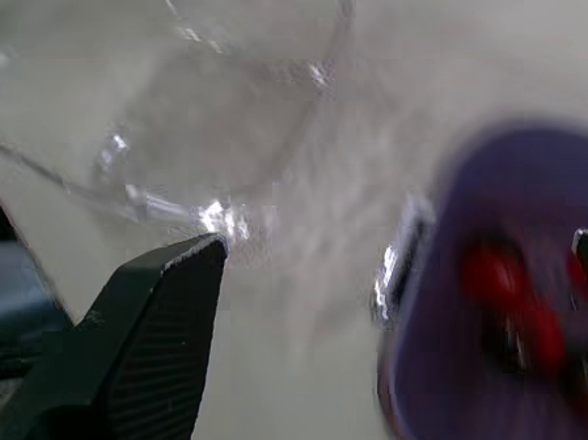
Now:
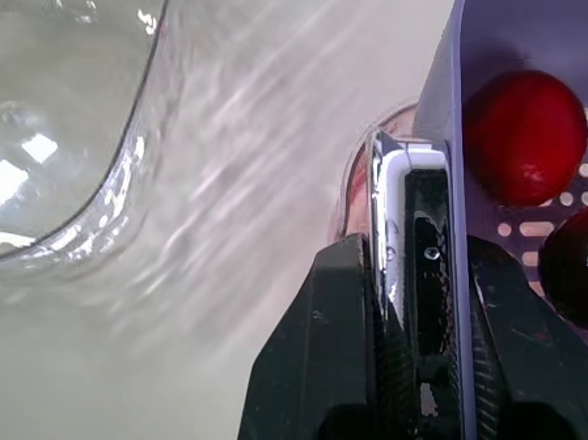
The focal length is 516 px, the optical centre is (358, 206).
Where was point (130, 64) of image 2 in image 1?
[317, 115]
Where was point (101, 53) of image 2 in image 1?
[298, 105]
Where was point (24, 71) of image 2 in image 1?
[242, 115]
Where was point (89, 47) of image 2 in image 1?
[290, 101]
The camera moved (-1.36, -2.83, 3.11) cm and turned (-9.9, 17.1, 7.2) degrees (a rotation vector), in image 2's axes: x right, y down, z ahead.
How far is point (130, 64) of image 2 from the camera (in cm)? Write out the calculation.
In image 1: (317, 115)
Lens distortion: small
With the camera's turn undone = (317, 115) rotated by (9.9, -17.1, -7.2) degrees = (128, 25)
Disparity in y = 25 − 64 = -39 px
Pixels from centre = 25 − 206 = -181 px
Depth = (focal length × move down − pixels from centre × move ahead) ÷ disparity = (516 × (-2.83) − (-181) × 3.11) ÷ (-39) = (-1460.28 − (-562.91)) ÷ (-39) = -897.37 ÷ (-39) = 23.0 cm
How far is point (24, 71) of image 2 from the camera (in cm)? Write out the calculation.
In image 1: (242, 115)
Lens distortion: small
With the camera's turn undone = (242, 115) rotated by (9.9, -17.1, -7.2) degrees = (33, 29)
Disparity in y = 29 − 71 = -42 px
Pixels from centre = 29 − 206 = -177 px
Depth = (focal length × move down − pixels from centre × move ahead) ÷ disparity = (516 × (-2.83) − (-177) × 3.11) ÷ (-42) = (-1460.28 − (-550.47)) ÷ (-42) = -909.81 ÷ (-42) = 21.7 cm
